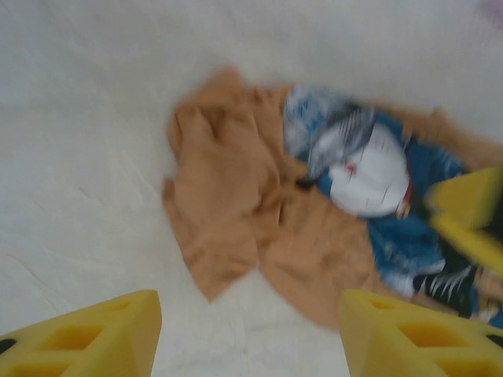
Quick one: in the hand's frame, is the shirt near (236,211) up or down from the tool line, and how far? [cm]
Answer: Down by 6.7 centimeters
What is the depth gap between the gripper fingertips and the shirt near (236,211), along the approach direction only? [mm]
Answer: ~172 millimeters
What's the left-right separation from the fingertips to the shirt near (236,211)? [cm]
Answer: Left by 1.0 centimeters
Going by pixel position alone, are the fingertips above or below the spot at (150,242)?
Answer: Below
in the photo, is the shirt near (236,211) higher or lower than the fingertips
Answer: Higher
